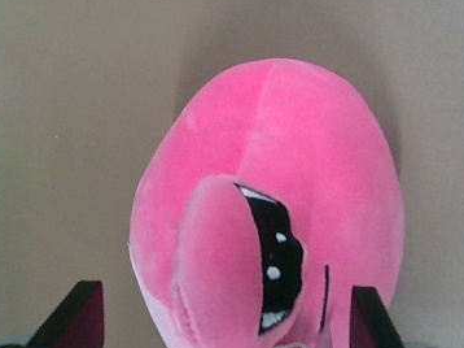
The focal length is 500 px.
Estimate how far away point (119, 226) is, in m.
0.387
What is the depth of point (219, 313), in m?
0.154
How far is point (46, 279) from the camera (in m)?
0.421
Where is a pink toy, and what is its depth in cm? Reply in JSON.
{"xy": [270, 208], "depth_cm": 17.4}
